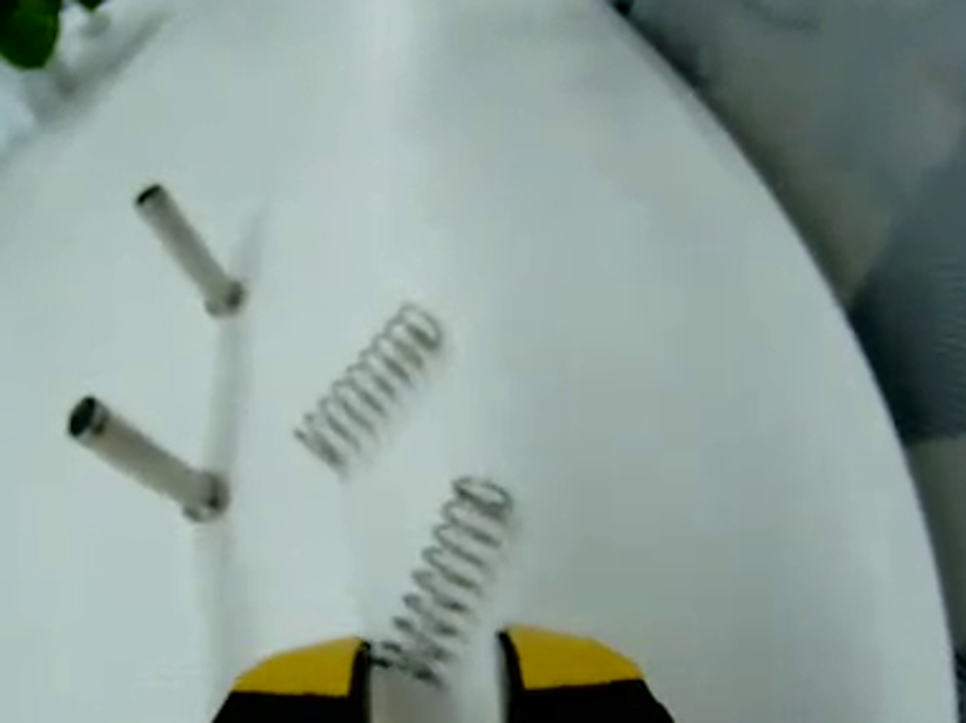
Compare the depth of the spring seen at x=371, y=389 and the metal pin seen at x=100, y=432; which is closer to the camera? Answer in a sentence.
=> The metal pin is in front.
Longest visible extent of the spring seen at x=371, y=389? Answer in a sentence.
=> I'd guess 0.057 m.
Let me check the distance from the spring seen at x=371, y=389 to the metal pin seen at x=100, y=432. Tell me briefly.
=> Close to 0.080 m.
